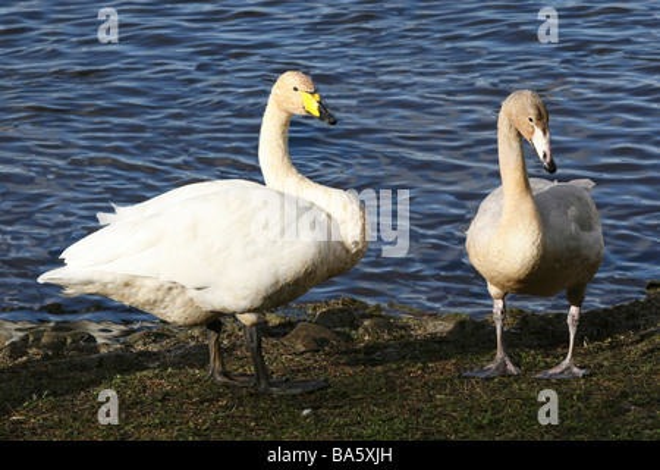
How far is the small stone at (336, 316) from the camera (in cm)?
759.6
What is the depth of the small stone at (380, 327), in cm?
730.1
